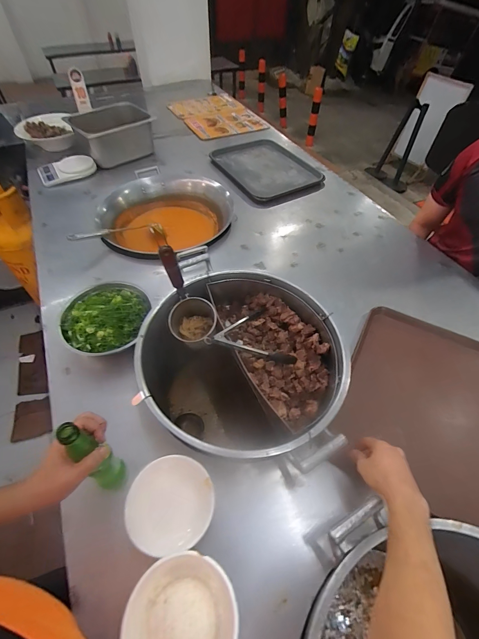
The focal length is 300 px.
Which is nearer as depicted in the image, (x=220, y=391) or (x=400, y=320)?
(x=400, y=320)

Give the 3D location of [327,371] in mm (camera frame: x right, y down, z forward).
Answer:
(217, 129, 739)

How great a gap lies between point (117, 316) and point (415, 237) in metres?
1.026

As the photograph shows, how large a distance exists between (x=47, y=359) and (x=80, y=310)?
0.468 feet

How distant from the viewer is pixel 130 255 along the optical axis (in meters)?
1.004

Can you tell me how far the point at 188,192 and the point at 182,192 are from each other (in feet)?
0.098

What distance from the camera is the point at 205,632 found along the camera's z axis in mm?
403

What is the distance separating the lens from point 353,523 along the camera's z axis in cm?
44.8

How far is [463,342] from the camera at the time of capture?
75.2 cm

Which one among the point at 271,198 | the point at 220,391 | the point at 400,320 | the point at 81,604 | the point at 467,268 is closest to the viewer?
the point at 81,604

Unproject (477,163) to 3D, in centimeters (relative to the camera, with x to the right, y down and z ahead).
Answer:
(74.3, -48.4, 92.8)

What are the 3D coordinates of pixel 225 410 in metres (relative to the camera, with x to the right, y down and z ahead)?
(-0.042, 0.281, 0.917)

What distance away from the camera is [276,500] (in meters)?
0.559

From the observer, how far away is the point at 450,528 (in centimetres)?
47.0

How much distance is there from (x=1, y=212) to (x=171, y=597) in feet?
6.640

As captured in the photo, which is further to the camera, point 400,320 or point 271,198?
point 271,198

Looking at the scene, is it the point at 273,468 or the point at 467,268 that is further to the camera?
the point at 467,268

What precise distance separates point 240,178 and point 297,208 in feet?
0.894

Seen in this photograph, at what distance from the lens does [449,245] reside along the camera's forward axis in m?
1.063

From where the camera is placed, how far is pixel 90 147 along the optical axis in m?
1.363

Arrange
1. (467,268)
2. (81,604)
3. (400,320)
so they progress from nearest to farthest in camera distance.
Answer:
(81,604) → (400,320) → (467,268)

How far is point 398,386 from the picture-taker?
804 mm

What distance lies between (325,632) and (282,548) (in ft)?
1.055
